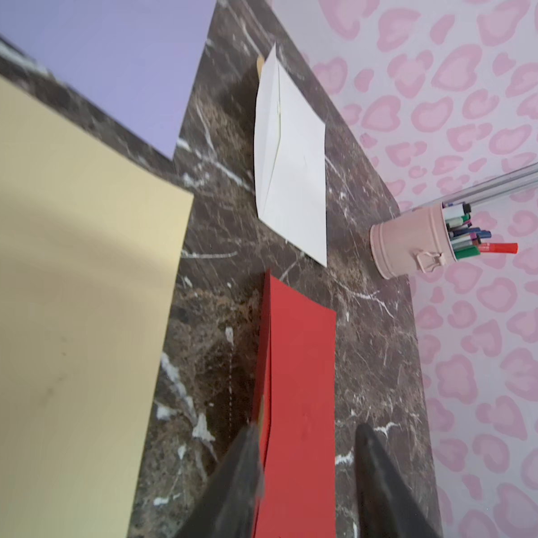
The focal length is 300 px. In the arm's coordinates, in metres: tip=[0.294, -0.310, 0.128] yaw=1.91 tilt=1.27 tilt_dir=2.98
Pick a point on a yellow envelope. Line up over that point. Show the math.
Yellow envelope: at (34, 233)
Where the gripper would land: (122, 444)
Gap right in the picture ≈ -0.064 m
Gap up in the picture ≈ 0.076 m
Picture right, in the arm's axes = (cos(yaw), sin(yaw)) = (cos(1.91), sin(1.91)) = (-0.333, 0.943)
Picture up, in the arm's axes = (-sin(yaw), cos(yaw)) = (-0.943, -0.333)
Move = gap right · picture right + gap up · picture up = -0.064 · (-0.333, 0.943) + 0.076 · (-0.943, -0.333) = (-0.050, -0.086) m
Target = tip + move = (0.294, -0.310) + (-0.050, -0.086) = (0.244, -0.396) m
Distance to move = √((-0.050)² + (-0.086)²) = 0.099 m
Lined up already (within 0.02 m)? 0.099 ≥ 0.02, so no
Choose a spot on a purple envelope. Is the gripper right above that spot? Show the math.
Purple envelope: at (121, 49)
Where the gripper would land: (122, 444)
Gap right in the picture ≈ -0.070 m
Gap up in the picture ≈ 0.203 m
Picture right, in the arm's axes = (cos(yaw), sin(yaw)) = (cos(1.91), sin(1.91)) = (-0.333, 0.943)
Picture up, in the arm's axes = (-sin(yaw), cos(yaw)) = (-0.943, -0.333)
Move = gap right · picture right + gap up · picture up = -0.070 · (-0.333, 0.943) + 0.203 · (-0.943, -0.333) = (-0.168, -0.134) m
Target = tip + move = (0.294, -0.310) + (-0.168, -0.134) = (0.126, -0.444) m
Distance to move = √((-0.168)² + (-0.134)²) = 0.215 m
Lined up (within 0.02 m)? 0.215 ≥ 0.02, so no
